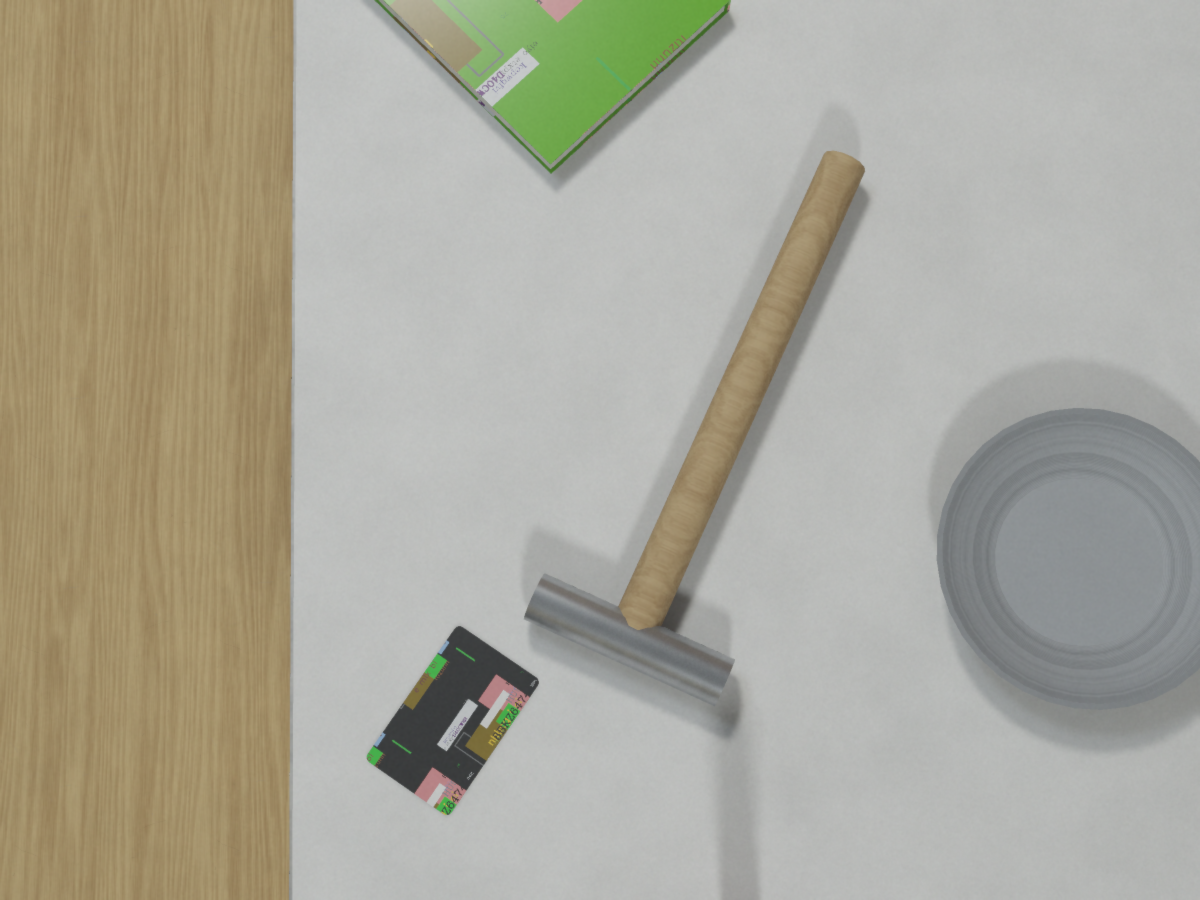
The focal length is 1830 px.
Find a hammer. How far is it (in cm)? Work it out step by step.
Position in the image: (706, 467)
Opposite edges: (618, 662), (849, 155)
Apparent size = sqrt((849 - 618)^2 + (662 - 155)^2) = 557 px
True size: about 30.5 cm
Distance = focal length * true size / apparent size = 1830 * 30.5 / 557 = 100.2 cm
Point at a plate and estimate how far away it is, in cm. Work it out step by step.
Position in the image: (1077, 558)
Opposite edges: (1068, 409), (1068, 706)
Apparent size = 706 - 409 = 297 px
True size: about 15.8 cm
Distance = focal length * true size / apparent size = 1830 * 15.8 / 297 = 97.4 cm
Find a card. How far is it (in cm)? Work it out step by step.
Position in the image: (452, 720)
Opposite edges: (406, 788), (499, 653)
Apparent size = sqrt((499 - 406)^2 + (788 - 653)^2) = 164 px
True size: about 8.5 cm
Distance = focal length * true size / apparent size = 1830 * 8.5 / 164 = 94.8 cm
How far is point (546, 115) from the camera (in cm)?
102.1
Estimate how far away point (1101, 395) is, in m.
1.007
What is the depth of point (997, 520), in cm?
98.6
